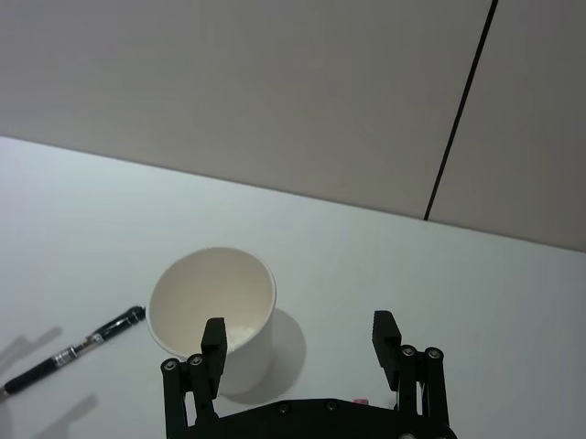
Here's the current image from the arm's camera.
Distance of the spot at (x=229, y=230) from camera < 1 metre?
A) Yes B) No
A) Yes

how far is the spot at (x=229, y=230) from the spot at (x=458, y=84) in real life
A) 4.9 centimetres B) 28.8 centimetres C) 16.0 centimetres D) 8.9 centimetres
B) 28.8 centimetres

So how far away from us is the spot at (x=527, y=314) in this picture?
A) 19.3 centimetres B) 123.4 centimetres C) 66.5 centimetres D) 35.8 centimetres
D) 35.8 centimetres

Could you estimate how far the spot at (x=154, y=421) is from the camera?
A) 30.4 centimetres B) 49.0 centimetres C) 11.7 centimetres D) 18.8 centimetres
A) 30.4 centimetres

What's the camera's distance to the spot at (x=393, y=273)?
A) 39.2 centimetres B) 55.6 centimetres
A) 39.2 centimetres

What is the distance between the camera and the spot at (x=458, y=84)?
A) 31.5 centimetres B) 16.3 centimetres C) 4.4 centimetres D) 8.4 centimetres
A) 31.5 centimetres

